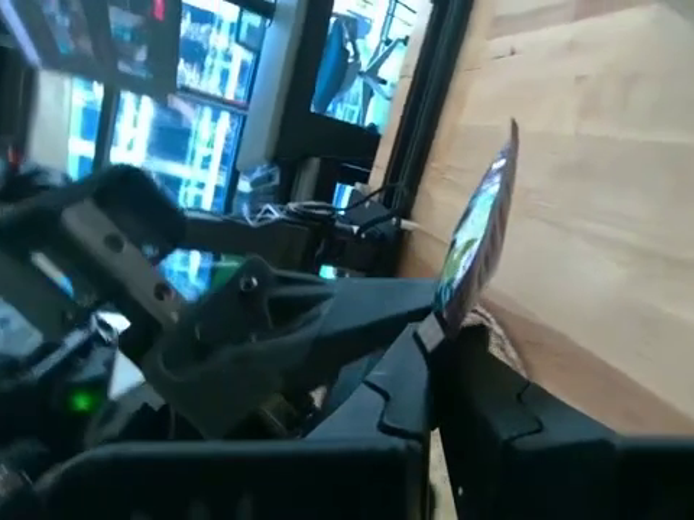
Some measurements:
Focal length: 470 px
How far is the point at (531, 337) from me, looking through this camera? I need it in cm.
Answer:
Maybe 33.8cm.
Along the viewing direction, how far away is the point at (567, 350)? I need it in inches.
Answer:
I'd say 11.9in.
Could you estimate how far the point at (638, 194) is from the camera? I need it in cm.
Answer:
About 27.0cm from the camera.
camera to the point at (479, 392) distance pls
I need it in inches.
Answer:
2.8in from the camera.
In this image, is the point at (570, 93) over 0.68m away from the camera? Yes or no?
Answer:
No
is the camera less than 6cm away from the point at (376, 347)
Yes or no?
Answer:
No
